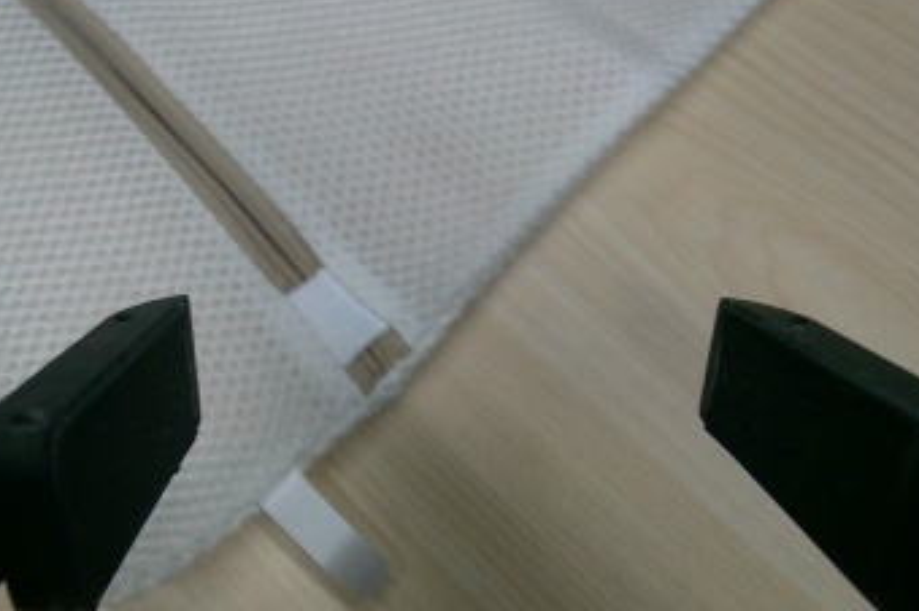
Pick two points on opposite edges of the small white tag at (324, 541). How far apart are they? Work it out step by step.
Real size ≈ 1.1 cm
Opposite edges: (311, 555), (345, 520)
Apparent size = sqrt((345 - 311)^2 + (555 - 520)^2) = 49 px
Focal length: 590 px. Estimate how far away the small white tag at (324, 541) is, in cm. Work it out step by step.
Depth = focal length * real size / apparent size = 590 * 1.1 / 49 = 13.2 cm
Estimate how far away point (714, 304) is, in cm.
15.2
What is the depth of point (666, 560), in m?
0.134
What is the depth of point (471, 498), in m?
0.138
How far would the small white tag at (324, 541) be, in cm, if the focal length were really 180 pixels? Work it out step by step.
Depth = focal length * real size / apparent size = 180 * 1.1 / 49 = 4.0 cm
